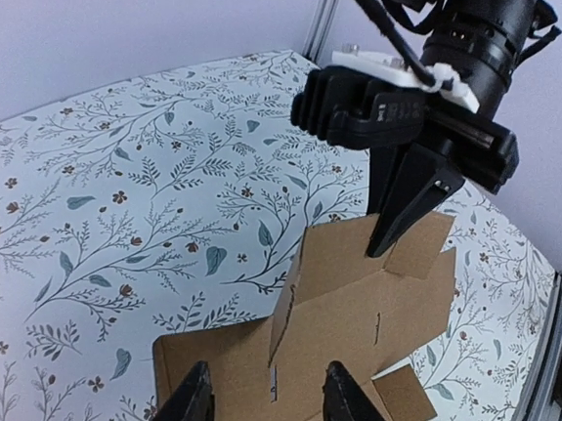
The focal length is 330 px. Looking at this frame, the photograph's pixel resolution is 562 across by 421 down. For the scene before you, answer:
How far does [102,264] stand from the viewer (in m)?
0.275

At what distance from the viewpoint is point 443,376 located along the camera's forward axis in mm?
284

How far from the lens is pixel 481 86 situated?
0.150 meters

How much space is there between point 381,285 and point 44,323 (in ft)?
0.909

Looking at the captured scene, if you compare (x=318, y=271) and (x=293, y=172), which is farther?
(x=293, y=172)

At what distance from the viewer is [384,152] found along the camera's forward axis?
177mm

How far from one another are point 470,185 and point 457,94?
454 millimetres

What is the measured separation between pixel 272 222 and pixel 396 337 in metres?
0.175

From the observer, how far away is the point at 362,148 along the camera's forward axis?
0.360ft

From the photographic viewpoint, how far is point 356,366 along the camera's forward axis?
23.6cm

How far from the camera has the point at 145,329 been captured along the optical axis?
0.250m

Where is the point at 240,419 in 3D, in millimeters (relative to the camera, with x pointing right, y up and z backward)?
(-23, -128, -175)

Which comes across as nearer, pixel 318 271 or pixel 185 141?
pixel 318 271

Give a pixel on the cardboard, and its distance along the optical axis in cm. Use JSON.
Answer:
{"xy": [377, 310], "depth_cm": 23.3}

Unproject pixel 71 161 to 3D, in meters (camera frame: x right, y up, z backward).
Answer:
(-0.248, 0.058, -0.339)

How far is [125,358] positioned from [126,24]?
44.4cm

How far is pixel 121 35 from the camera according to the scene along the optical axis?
41.1 cm

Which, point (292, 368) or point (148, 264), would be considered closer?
point (292, 368)
